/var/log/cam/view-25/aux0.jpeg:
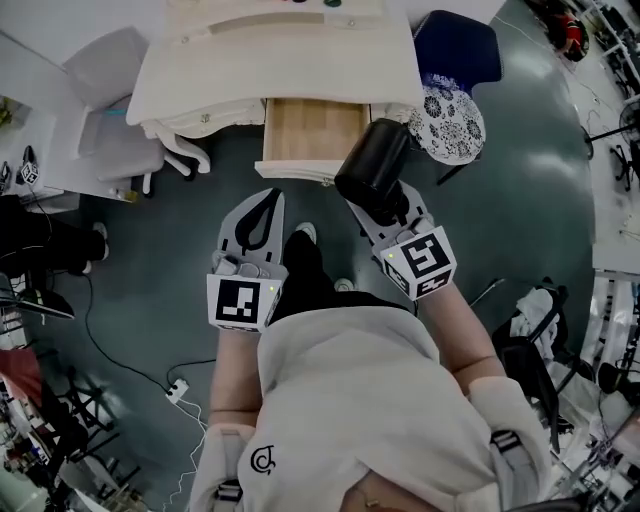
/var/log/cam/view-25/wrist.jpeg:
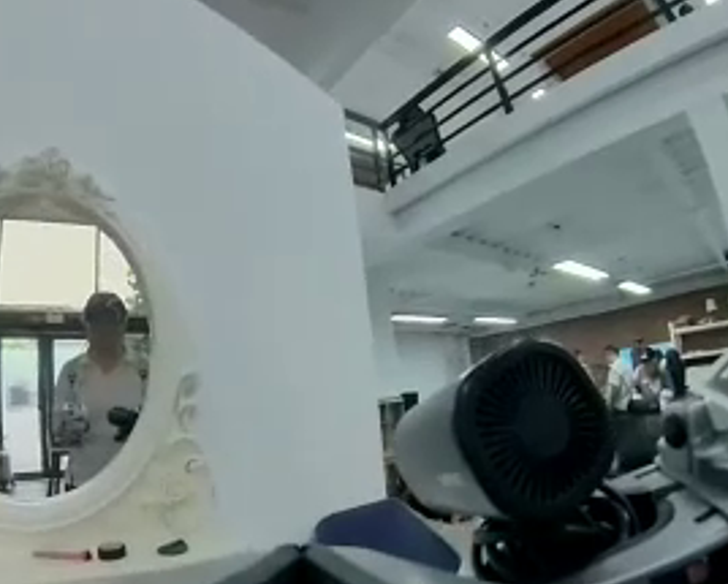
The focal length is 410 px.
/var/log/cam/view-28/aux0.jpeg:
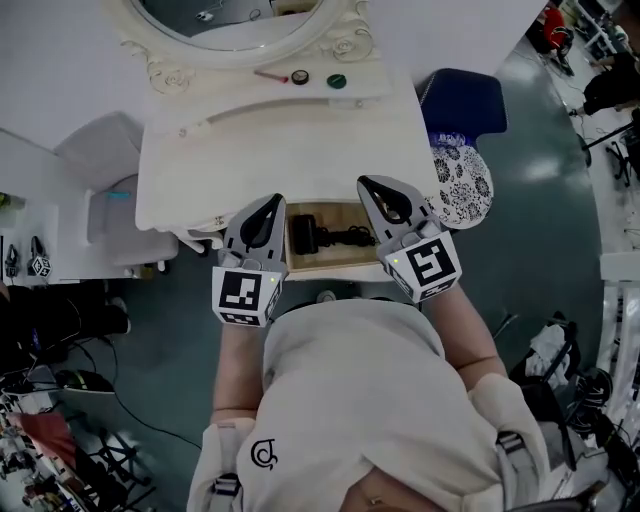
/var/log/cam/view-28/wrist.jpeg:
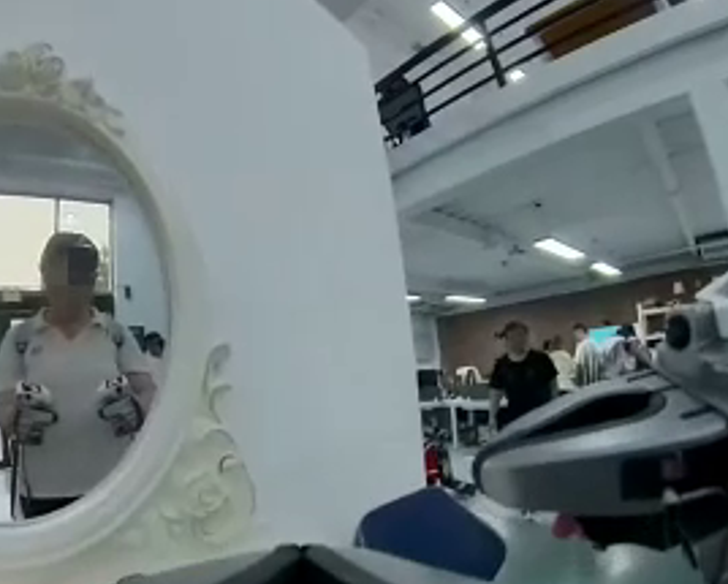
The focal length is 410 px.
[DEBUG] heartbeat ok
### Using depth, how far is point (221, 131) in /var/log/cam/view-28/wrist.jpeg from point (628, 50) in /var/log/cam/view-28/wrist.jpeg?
2.40 m

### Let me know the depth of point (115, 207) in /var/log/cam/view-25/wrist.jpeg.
0.70 m

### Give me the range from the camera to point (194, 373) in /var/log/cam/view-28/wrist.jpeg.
0.53 m

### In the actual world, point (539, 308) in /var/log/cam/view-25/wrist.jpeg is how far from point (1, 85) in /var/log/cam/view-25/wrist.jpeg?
5.66 m

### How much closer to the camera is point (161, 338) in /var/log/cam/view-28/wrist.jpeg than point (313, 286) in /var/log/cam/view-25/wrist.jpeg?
0.49 m

